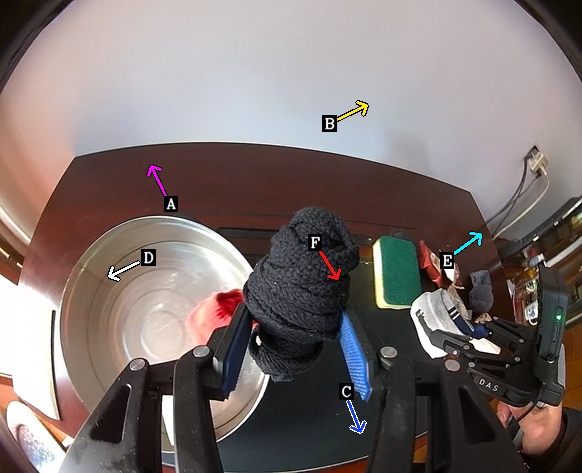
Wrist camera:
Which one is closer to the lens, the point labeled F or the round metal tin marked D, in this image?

point labeled F

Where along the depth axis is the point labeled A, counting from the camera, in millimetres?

374

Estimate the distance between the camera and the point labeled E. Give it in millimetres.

499

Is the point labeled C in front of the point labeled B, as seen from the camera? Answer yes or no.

yes

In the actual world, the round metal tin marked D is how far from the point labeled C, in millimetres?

418

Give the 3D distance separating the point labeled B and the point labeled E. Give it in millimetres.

512

